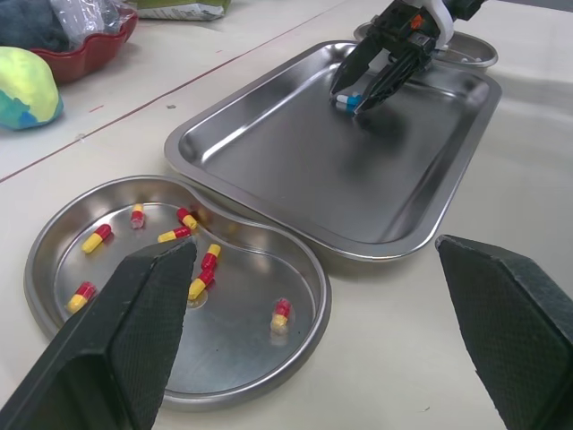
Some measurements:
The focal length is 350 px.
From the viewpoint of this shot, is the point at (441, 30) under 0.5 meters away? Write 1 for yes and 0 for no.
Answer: 1
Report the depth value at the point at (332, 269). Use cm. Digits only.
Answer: 21.4
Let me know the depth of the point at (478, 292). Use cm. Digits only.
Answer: 8.0
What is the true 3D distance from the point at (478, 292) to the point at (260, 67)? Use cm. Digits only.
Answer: 39.7
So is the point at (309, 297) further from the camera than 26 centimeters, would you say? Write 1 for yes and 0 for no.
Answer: 0
